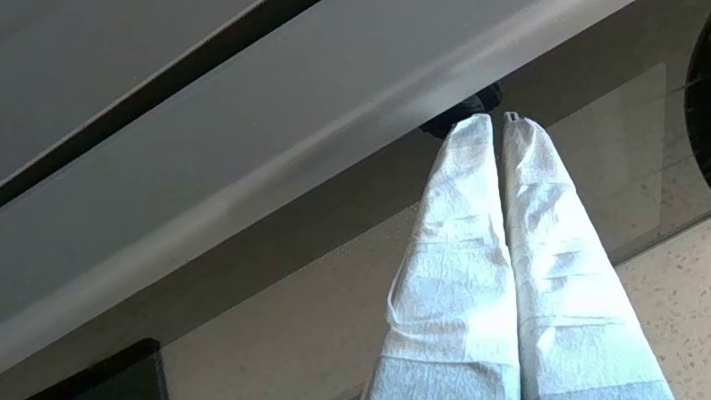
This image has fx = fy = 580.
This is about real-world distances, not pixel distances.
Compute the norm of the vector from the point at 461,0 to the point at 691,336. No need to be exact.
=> ~0.30 metres.
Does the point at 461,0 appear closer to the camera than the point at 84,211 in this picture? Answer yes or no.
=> Yes.
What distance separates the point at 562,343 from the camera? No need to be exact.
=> ~0.08 metres.
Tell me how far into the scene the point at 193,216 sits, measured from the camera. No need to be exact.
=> ~0.12 metres.
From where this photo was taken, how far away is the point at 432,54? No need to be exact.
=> ~0.10 metres.
